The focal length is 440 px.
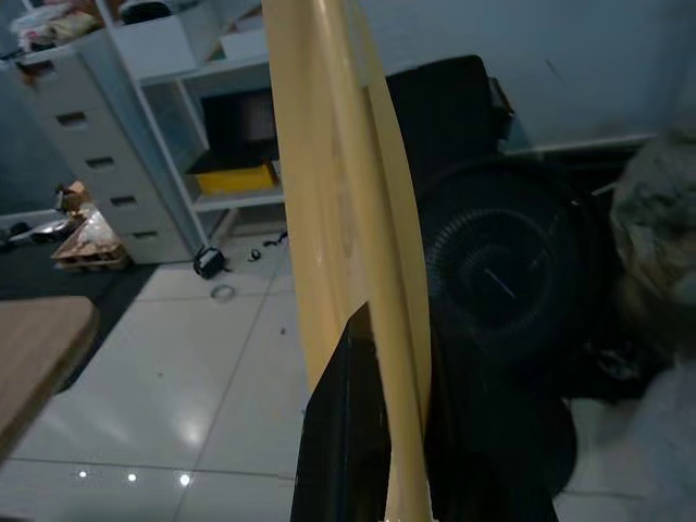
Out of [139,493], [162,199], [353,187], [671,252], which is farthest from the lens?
[162,199]

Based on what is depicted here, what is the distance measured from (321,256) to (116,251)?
5.285 feet

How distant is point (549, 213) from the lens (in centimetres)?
59.0

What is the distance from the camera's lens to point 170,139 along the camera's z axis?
54.37 inches

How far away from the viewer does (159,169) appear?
4.478 ft

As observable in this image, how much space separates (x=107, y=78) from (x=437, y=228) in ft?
3.501

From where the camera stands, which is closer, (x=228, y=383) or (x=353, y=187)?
(x=353, y=187)

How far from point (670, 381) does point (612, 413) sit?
0.440 feet

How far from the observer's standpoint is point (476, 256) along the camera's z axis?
0.587 m

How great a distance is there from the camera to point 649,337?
80.5 cm

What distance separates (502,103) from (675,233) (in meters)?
0.559

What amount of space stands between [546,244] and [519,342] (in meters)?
0.141

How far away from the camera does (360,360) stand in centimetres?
7.1

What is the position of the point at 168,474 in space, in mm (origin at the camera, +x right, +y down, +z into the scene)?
(-388, 473, 949)

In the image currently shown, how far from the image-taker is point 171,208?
1.423m

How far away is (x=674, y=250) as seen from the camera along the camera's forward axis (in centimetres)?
62.2

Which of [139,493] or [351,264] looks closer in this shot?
[351,264]

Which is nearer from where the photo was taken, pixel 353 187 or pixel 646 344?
pixel 353 187

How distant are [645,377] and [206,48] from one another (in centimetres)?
127.2

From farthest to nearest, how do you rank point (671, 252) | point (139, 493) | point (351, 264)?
point (139, 493) → point (671, 252) → point (351, 264)

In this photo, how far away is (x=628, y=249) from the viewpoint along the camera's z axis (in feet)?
2.189

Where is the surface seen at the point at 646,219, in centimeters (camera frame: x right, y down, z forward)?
(44.0, -5.3, 65.0)

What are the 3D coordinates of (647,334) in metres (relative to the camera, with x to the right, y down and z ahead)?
(0.546, 0.145, 0.804)
